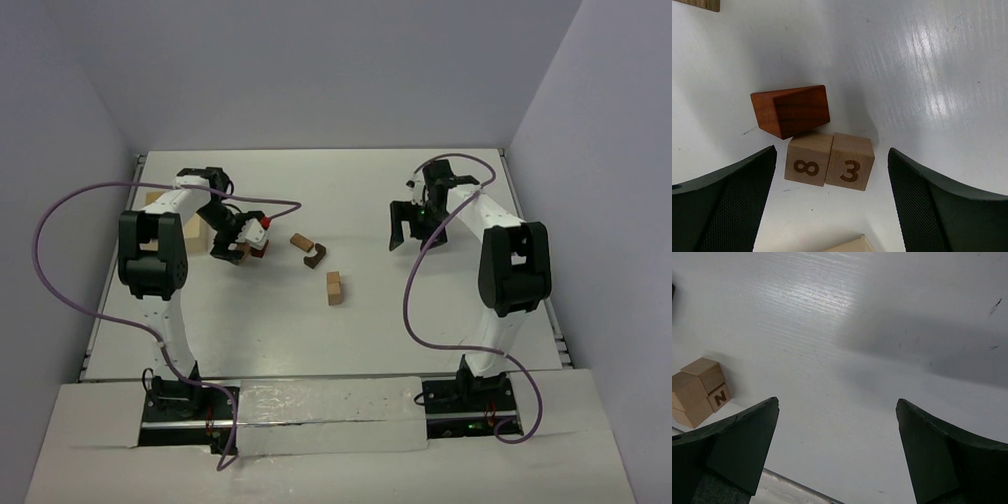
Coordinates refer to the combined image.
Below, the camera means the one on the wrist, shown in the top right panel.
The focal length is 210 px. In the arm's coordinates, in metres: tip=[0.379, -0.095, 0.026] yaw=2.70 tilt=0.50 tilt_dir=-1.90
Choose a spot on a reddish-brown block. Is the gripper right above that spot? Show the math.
Reddish-brown block: pixel (791, 110)
Where the gripper would land: (831, 151)
Gap right in the image ≈ -0.027 m
Gap up in the image ≈ 0.031 m
Image right, in the arm's axes = (cos(yaw), sin(yaw)) = (cos(2.70), sin(2.70)) = (-0.904, 0.427)
Image up, in the arm's axes = (-sin(yaw), cos(yaw)) = (-0.427, -0.904)
Move = gap right · image right + gap up · image up = -0.027 · (-0.904, 0.427) + 0.031 · (-0.427, -0.904) = (0.011, -0.040) m
New position = tip + move = (0.379, -0.095) + (0.011, -0.040) = (0.390, -0.135) m
Distance to move = √(0.011² + (-0.040)²) = 0.041 m
Lined up (within 0.02 m)? 0.041 ≥ 0.02, so no
